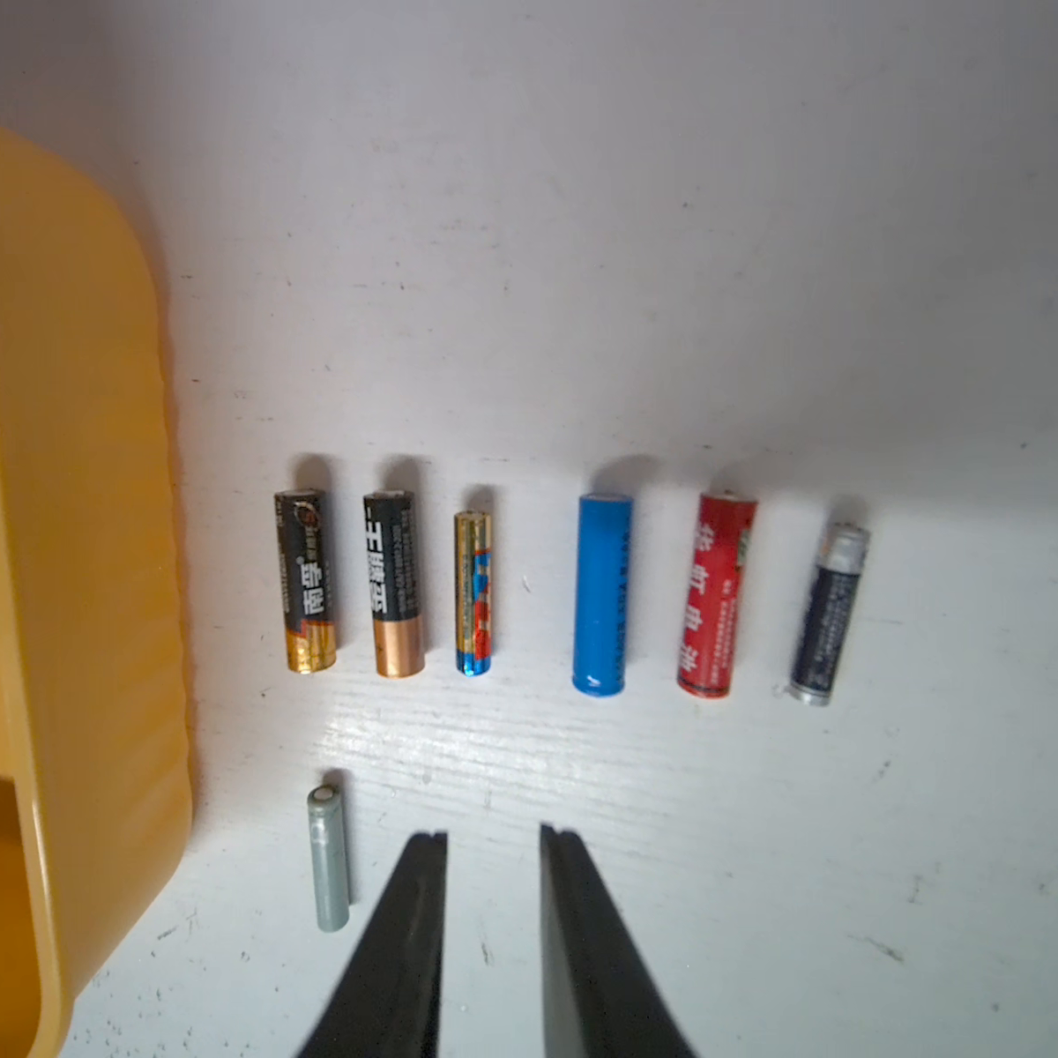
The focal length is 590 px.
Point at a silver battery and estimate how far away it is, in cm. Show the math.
Pixel: (328, 856)
Edge pixels: (324, 784), (334, 931)
Size in the image = sqrt((334 - 324)**2 + (931 - 784)**2) = 147 px
Physical size ~ 4.5 cm
Distance from the camera = focal length * physical size / size in the image = 590 * 4.5 / 147 = 18.1 cm
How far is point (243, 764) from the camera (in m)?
0.20
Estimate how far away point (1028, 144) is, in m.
0.13
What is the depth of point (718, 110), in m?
0.14
